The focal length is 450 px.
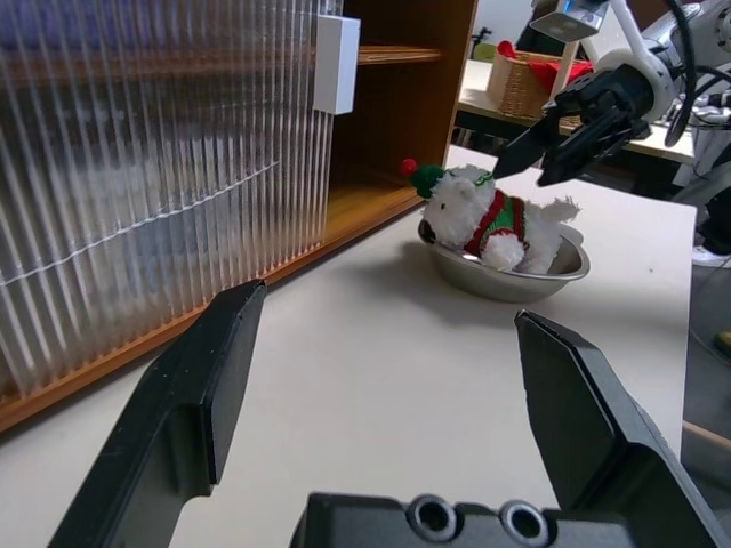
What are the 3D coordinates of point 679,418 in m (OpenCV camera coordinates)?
(0.199, 0.091, 0.282)

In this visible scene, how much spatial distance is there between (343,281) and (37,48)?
0.804ft

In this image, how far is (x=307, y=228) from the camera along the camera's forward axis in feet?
1.174

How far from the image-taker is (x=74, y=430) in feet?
0.719

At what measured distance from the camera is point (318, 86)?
29.9cm

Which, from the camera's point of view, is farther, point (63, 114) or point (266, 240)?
point (266, 240)

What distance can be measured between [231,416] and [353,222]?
13.68 inches

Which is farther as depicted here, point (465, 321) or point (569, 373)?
point (465, 321)

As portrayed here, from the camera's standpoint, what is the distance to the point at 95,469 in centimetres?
6.0

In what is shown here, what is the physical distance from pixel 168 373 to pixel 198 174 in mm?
207

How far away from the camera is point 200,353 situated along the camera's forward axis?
7.5 centimetres

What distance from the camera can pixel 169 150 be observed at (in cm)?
23.4

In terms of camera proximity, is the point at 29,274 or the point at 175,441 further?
the point at 29,274

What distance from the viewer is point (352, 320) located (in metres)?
0.327

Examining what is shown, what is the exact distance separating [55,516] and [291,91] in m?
0.257

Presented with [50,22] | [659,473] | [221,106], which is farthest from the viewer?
[221,106]

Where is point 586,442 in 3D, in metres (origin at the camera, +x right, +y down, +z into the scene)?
(0.039, 0.029, 0.078)

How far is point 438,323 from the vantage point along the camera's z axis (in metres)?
0.339

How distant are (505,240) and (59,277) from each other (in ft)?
0.926

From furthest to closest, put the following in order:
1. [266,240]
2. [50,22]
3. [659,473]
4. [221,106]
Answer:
[266,240]
[221,106]
[50,22]
[659,473]

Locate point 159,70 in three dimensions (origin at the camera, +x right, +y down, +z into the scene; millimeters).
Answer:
(-99, -99, 213)

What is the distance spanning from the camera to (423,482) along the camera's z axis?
22.1 cm

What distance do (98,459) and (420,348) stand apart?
10.31 inches
